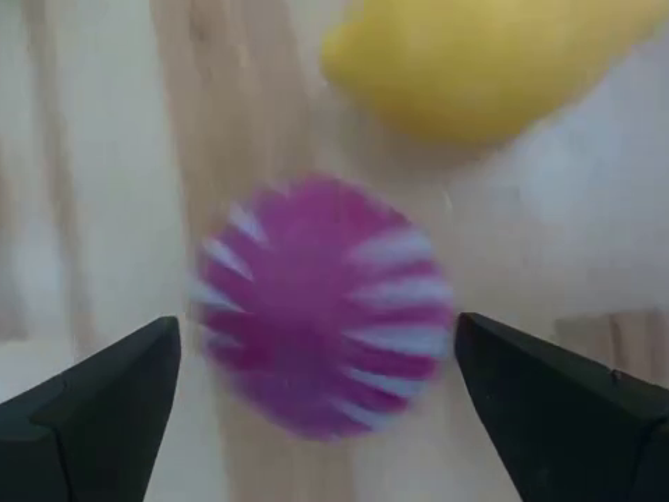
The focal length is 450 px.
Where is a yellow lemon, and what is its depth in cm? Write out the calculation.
Location: (462, 67)
Edge pixels: (325, 71), (604, 71)
Size in pixels = 604 - 325 = 279 px
Physical size ≈ 5.3 cm
Depth = focal length × physical size / size in pixels = 450 × 5.3 / 279 = 8.5 cm
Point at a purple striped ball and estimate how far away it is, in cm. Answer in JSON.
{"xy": [322, 292], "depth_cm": 9.1}
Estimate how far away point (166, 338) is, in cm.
9.3
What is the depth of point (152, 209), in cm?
13.4
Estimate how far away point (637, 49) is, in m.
0.10
